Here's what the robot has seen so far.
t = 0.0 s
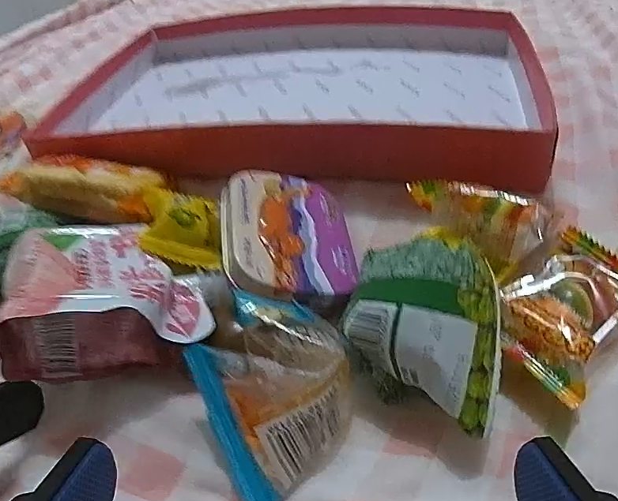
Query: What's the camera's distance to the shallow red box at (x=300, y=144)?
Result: Looks like 208 millimetres.
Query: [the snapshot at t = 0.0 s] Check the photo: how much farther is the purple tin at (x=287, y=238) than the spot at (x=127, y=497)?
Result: Estimated 48 millimetres.
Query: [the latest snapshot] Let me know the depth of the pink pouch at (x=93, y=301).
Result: That's 135 millimetres.
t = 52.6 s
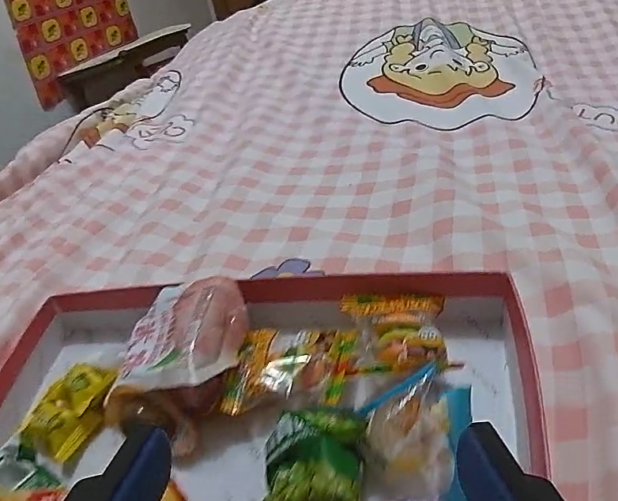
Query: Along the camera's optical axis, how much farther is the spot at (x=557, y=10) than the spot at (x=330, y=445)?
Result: Looks like 496 millimetres.
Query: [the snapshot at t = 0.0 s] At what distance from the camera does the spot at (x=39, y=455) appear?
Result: I'd say 135 millimetres.
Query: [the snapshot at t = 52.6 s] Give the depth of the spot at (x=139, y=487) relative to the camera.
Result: It's 89 millimetres away.
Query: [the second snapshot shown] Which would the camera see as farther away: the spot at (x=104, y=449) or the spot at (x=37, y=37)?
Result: The spot at (x=37, y=37) sits farther back.
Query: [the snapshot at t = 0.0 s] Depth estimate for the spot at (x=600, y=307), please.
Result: 136 millimetres.
